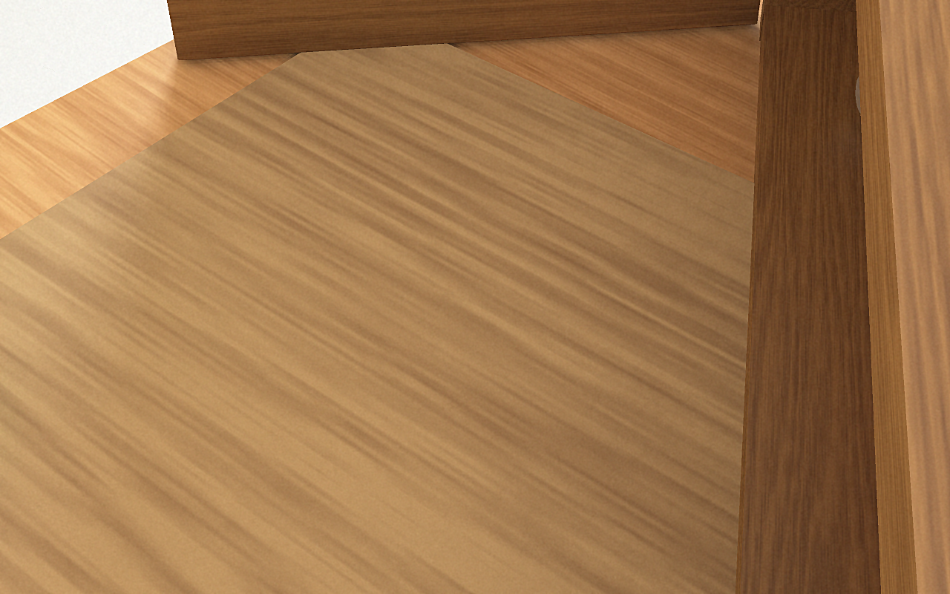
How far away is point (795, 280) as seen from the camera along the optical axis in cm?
46.1

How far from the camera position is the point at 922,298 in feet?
0.559

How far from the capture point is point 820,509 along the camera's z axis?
39.3 centimetres

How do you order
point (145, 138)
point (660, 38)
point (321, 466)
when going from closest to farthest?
point (321, 466), point (145, 138), point (660, 38)

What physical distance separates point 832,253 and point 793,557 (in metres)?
0.127

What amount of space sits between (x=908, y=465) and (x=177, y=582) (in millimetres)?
283

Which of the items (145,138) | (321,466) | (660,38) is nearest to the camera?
(321,466)

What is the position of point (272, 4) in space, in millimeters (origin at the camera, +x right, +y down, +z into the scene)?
(-81, -118, 571)

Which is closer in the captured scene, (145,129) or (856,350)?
(856,350)

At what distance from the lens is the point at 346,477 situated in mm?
422

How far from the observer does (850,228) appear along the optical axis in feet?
1.572

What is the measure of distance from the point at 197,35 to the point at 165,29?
123.9 centimetres

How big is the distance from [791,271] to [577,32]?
0.175 metres

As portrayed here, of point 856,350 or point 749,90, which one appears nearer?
point 856,350

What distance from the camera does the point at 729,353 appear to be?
0.458 metres

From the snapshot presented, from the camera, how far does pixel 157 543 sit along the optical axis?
40.6cm

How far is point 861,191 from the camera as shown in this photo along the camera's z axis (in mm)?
494

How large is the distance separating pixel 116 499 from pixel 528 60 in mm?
263

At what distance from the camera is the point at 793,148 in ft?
1.679

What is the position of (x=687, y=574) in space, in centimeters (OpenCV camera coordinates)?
(5.9, 7.7, 39.6)

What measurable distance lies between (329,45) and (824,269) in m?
0.233

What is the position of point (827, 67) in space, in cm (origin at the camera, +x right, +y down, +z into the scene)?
(13.7, -8.9, 54.9)

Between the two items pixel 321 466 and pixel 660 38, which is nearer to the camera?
pixel 321 466
